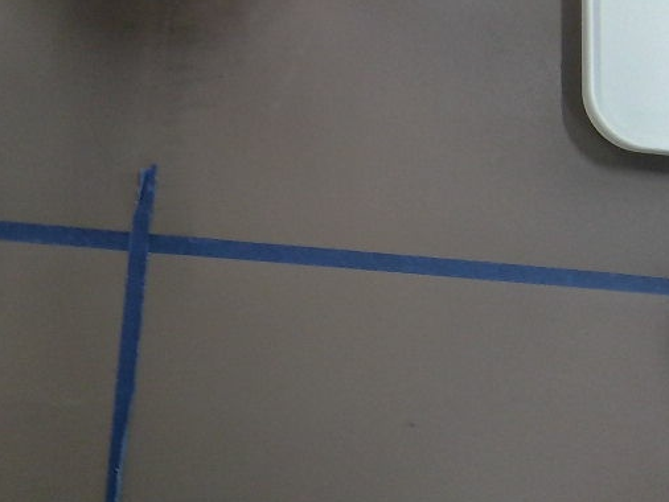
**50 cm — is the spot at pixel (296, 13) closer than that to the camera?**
Yes.

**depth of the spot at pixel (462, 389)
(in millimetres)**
About 328 mm from the camera.

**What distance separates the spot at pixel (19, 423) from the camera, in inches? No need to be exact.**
It's 12 in away.

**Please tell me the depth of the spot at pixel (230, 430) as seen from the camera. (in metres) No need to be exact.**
Somewhere near 0.31 m.

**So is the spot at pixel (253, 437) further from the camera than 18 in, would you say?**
No.

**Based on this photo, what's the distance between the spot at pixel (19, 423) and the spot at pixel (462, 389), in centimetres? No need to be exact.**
They're about 22 cm apart.

